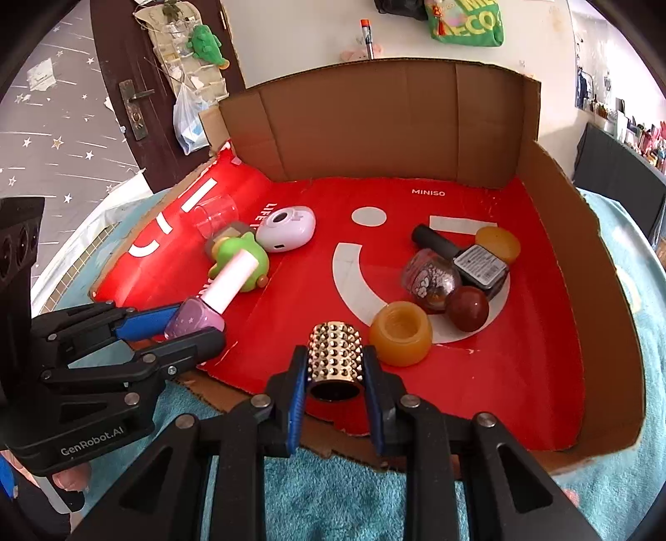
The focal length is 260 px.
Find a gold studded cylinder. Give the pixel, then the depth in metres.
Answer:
[334,358], 0.102 metres

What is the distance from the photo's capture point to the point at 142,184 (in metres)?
0.61

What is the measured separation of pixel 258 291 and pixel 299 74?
22.7 centimetres

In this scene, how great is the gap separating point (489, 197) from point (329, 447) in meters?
0.26

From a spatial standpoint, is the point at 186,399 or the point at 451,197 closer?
the point at 186,399

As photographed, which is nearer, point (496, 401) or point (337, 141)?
point (496, 401)

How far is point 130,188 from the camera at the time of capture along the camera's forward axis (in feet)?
1.85

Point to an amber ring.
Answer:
[401, 333]

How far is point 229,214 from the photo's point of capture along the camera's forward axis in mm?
264

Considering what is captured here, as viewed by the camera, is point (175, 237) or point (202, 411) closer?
point (202, 411)

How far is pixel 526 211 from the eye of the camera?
6.73 inches

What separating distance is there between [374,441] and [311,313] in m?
0.10

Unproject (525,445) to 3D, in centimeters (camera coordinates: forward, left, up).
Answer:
(8.5, -9.9, -8.1)

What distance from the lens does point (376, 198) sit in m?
0.25

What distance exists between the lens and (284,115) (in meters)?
0.24

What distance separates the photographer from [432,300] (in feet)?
0.46

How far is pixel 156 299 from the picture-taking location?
0.20 meters

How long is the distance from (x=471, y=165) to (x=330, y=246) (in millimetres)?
175

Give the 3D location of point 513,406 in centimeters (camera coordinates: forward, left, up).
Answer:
(10.2, -9.7, -6.4)
